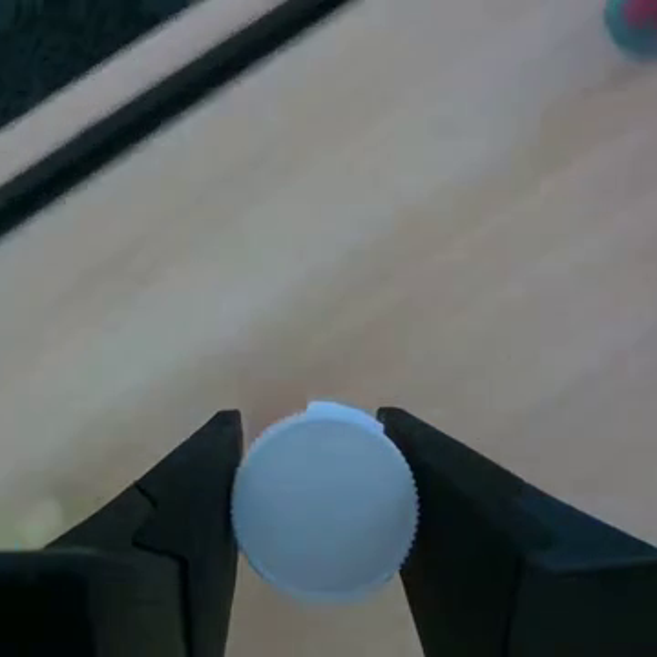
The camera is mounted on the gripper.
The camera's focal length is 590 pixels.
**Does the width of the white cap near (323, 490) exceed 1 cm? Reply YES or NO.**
YES.

